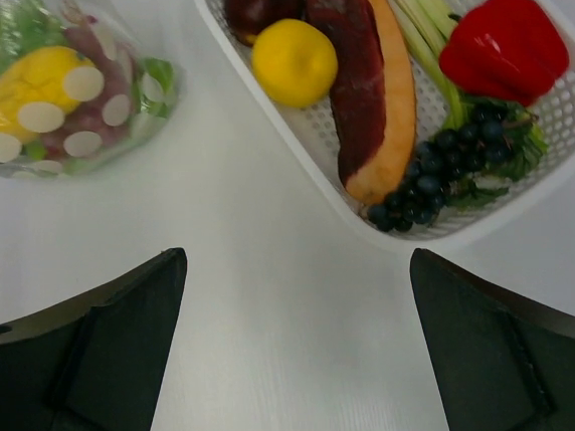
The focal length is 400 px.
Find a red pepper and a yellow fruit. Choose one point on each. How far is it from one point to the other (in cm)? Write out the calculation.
Red pepper: at (506, 52), depth ≈ 29.9 cm
Yellow fruit: at (294, 58), depth ≈ 33.3 cm
Gap in the image plane ≈ 16.4 cm
Depth gap = 33.3 - 29.9 = 3.4 cm
Straight-line distance = √(gap in the image plane² + depth gap²) = √(16.4² + 3.4²) = 16.7 cm
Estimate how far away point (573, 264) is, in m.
0.361
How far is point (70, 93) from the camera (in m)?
0.298
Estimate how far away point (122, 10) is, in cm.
45.7
